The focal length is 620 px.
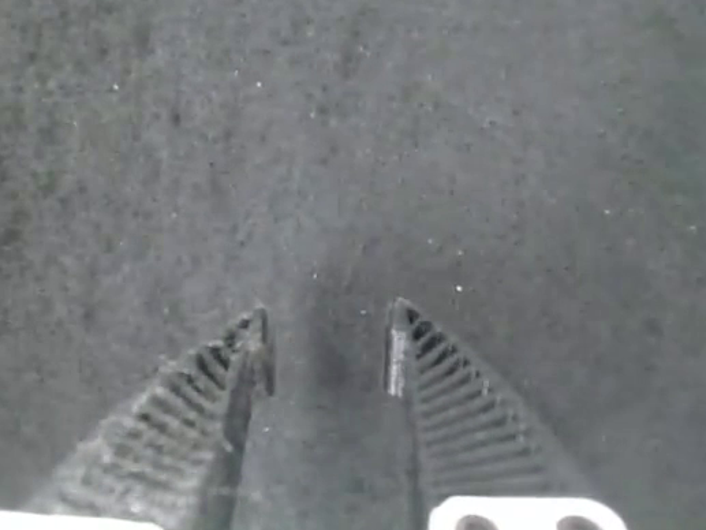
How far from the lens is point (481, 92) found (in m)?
0.134

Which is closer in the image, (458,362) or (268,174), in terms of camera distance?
(458,362)

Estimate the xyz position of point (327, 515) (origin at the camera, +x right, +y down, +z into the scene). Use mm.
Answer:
(-6, 55, 138)

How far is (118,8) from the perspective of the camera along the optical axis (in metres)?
0.134

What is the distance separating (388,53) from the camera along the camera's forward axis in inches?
5.27

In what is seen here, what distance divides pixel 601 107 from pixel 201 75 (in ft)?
0.285

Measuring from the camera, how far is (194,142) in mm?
135

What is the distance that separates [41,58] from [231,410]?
0.303 feet

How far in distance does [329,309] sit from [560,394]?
0.173 feet

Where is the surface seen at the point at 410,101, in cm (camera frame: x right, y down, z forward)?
(1.2, -3.5, 13.4)

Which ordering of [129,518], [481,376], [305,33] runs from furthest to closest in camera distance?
[305,33]
[481,376]
[129,518]

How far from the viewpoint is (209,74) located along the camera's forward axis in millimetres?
134

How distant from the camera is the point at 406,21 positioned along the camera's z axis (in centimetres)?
13.4

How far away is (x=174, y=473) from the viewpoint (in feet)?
0.279

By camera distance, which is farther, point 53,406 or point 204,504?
point 53,406

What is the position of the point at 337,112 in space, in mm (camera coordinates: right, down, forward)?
(-3, -33, 134)

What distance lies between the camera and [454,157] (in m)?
0.134

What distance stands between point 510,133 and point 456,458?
0.242 ft

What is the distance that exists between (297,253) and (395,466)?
0.168 ft

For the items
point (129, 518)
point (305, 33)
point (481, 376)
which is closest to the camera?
point (129, 518)

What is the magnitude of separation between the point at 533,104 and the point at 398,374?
66 millimetres

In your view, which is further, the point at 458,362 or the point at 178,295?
the point at 178,295

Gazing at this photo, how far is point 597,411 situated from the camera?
0.136 metres
